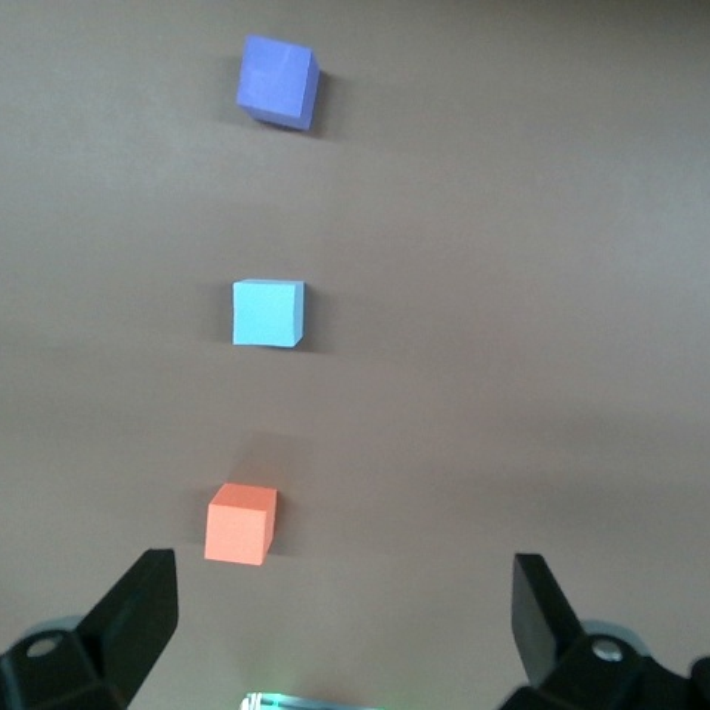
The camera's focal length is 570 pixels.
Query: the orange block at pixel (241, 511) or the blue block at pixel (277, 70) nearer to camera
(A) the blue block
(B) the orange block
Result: (A) the blue block
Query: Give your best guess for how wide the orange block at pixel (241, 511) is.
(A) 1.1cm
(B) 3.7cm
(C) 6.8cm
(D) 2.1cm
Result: (C) 6.8cm
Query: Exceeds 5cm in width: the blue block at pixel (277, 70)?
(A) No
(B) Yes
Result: (B) Yes
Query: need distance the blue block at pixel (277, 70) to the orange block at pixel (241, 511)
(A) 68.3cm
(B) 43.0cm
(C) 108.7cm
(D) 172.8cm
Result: (B) 43.0cm
